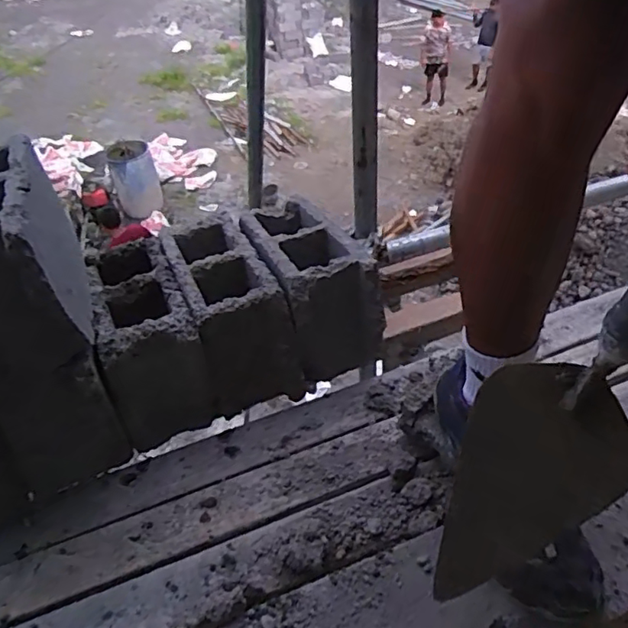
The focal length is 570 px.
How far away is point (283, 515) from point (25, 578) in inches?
11.50

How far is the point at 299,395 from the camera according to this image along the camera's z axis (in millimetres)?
827

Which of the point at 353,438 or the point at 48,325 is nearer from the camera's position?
the point at 48,325

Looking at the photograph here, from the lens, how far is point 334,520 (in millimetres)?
681

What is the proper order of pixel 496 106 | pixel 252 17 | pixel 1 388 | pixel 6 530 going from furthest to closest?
pixel 252 17 > pixel 6 530 > pixel 1 388 > pixel 496 106

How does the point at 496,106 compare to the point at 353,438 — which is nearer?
the point at 496,106

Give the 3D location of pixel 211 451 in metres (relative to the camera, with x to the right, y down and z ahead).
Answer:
(-0.138, 0.185, 0.782)

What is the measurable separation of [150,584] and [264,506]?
14.9cm

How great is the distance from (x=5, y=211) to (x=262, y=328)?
326mm

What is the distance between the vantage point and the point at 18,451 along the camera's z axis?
2.256 ft

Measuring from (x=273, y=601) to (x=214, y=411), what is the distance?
27.6 cm

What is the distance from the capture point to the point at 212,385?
0.784m

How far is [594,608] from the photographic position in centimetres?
54.4

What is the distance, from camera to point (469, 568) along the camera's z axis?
0.361 metres

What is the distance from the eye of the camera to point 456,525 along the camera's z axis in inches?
14.73

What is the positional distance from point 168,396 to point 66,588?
239 mm

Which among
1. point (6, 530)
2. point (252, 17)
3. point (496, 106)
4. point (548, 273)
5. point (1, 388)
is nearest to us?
point (496, 106)

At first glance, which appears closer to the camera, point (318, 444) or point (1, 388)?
point (1, 388)

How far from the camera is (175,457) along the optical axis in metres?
0.797

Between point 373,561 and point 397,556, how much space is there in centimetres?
2.6

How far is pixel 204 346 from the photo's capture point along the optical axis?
0.745 meters

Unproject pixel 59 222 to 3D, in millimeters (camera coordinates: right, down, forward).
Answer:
(-312, -113, 707)

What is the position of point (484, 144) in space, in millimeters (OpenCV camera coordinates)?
(123, -123, 402)
